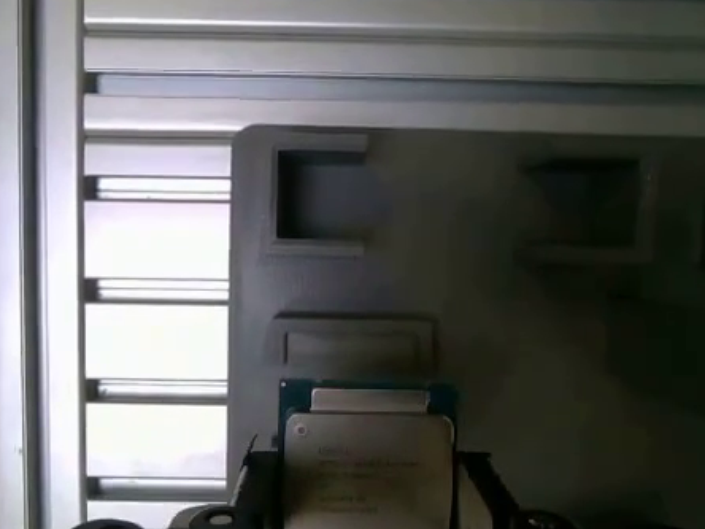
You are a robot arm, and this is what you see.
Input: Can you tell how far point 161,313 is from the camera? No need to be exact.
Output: 24 centimeters
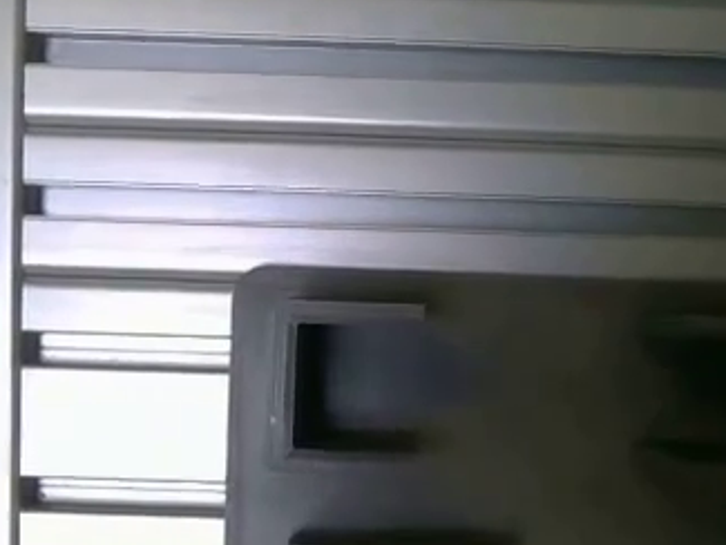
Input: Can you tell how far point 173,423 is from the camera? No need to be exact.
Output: 24 centimeters
